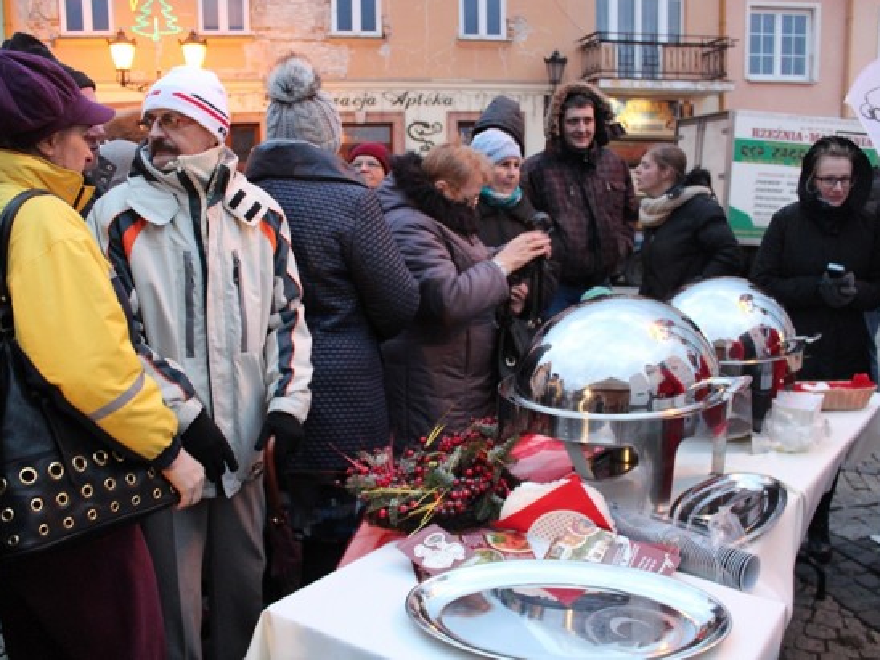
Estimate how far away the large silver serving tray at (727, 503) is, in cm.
179.5
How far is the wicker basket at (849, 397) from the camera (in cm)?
273.9
